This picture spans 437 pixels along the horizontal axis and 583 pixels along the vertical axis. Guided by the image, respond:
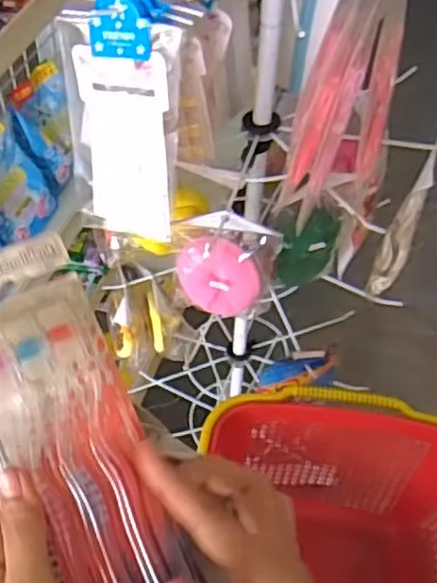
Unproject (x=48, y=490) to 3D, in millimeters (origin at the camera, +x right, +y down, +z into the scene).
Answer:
(-79, 92, 305)

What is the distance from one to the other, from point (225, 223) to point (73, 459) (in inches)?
15.65

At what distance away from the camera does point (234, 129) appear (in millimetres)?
772

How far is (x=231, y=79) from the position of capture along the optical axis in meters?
0.751

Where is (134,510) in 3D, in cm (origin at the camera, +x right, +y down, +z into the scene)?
(-4.0, 10.2, 30.9)

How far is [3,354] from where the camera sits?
0.308m

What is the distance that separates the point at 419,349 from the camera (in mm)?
1741

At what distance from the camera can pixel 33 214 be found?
1.049m

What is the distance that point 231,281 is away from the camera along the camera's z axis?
2.373 feet

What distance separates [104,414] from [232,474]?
0.228 ft

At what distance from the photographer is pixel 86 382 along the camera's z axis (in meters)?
0.323

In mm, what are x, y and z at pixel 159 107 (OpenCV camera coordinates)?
(-50, -149, 557)

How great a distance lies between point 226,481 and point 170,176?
34.2cm

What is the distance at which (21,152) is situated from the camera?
1.037 meters

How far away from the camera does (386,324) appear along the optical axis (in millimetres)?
1706
